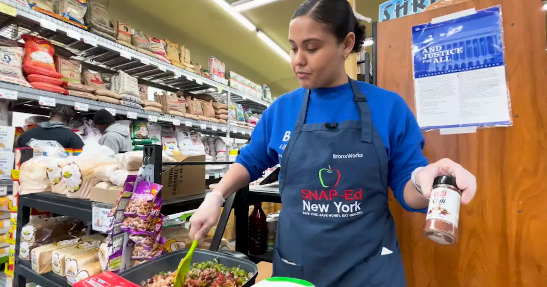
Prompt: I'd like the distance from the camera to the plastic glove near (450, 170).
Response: 64.9 centimetres.

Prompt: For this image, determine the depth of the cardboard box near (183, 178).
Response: 113.3 centimetres.

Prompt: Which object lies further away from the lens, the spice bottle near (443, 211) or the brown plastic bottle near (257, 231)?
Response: The brown plastic bottle.

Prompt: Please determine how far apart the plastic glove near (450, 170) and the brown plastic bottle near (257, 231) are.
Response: 84.7 centimetres.

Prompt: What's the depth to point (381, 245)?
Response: 79.5 centimetres.

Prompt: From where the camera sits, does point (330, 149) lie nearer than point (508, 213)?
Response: Yes.

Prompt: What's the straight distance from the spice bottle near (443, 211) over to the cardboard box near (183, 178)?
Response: 80.3 centimetres.

